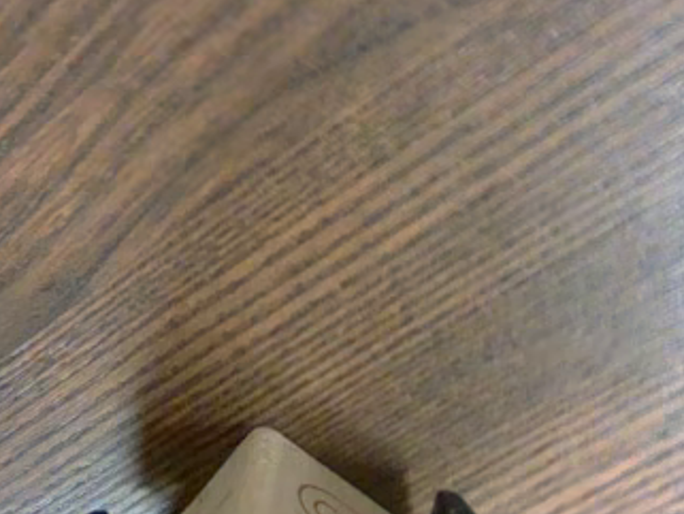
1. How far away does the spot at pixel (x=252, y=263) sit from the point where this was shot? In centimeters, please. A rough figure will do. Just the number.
10
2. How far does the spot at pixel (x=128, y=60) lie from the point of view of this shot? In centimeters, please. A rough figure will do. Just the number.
9
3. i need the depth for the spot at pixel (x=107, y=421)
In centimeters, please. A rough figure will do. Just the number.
10
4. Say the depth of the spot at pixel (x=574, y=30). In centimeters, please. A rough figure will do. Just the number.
9
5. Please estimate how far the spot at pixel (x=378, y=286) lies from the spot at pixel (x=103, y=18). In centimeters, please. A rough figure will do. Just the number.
5
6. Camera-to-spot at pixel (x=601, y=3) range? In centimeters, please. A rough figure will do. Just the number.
9
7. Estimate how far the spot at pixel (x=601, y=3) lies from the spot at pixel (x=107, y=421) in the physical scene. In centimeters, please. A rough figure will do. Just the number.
9
